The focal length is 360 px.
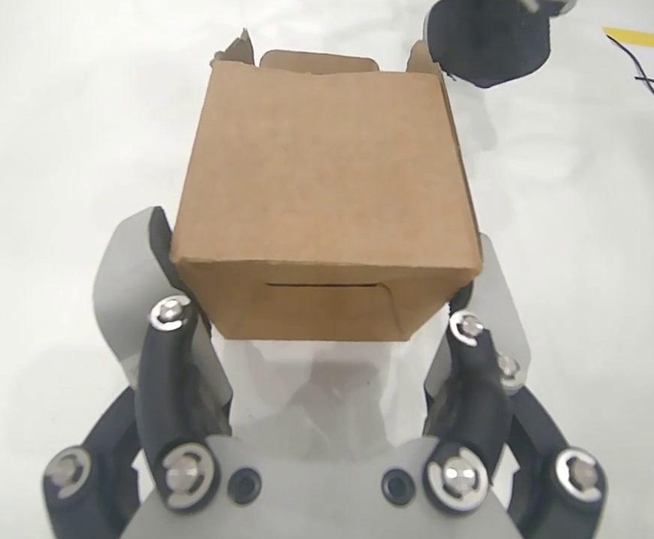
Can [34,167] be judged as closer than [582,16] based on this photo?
Yes

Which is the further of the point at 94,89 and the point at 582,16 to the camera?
the point at 582,16

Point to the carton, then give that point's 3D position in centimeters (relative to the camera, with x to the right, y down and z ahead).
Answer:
[318, 169], at (-0.2, -2.8, 10.0)

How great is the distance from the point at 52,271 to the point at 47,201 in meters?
0.044

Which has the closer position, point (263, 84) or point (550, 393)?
point (263, 84)

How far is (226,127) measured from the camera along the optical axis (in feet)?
0.344

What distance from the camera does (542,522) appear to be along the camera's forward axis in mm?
65

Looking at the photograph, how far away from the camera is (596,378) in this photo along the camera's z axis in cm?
16.2

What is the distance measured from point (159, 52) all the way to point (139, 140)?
86 millimetres

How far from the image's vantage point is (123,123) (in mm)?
208

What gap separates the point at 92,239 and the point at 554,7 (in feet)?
0.723

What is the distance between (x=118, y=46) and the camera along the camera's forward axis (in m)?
0.239

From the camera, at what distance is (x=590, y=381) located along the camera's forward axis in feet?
0.528

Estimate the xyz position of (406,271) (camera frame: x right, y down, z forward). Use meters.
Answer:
(0.020, 0.001, 0.093)

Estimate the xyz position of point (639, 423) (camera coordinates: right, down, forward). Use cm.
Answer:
(13.5, 6.7, 15.4)

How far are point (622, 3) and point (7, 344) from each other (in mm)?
2265

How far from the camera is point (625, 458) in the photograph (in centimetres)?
14.8

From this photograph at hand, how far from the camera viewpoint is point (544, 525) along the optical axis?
0.065m
